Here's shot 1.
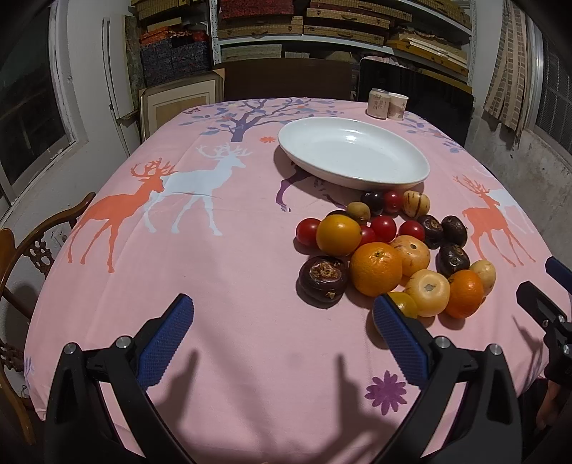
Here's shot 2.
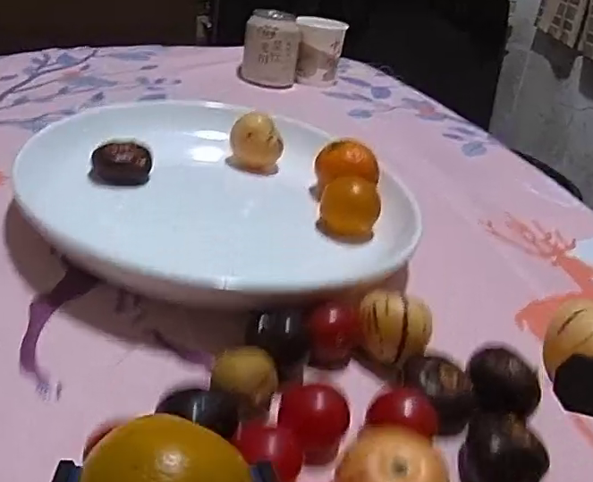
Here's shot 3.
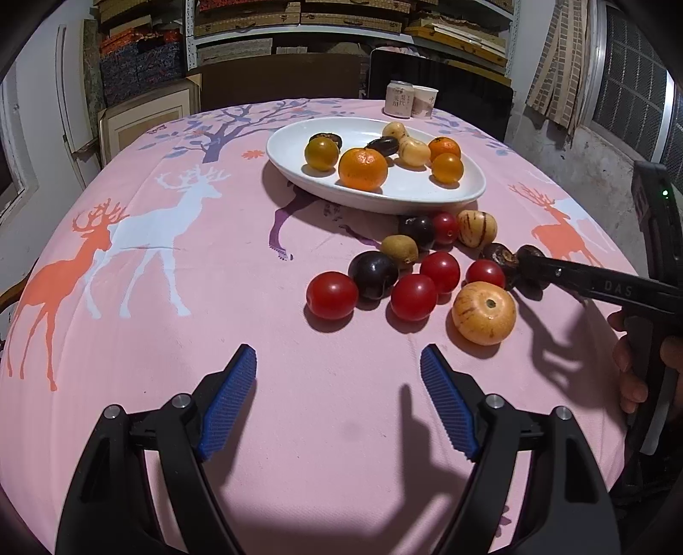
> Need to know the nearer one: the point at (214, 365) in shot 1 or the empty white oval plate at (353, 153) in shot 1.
the point at (214, 365) in shot 1
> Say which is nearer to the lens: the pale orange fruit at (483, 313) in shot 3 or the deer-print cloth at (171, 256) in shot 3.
the pale orange fruit
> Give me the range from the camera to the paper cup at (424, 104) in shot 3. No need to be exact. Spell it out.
fifty-one centimetres
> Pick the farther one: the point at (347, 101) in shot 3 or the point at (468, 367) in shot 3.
the point at (347, 101) in shot 3
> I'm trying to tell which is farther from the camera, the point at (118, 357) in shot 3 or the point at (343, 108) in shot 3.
the point at (343, 108) in shot 3
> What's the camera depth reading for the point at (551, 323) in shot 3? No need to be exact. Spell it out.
seventeen centimetres
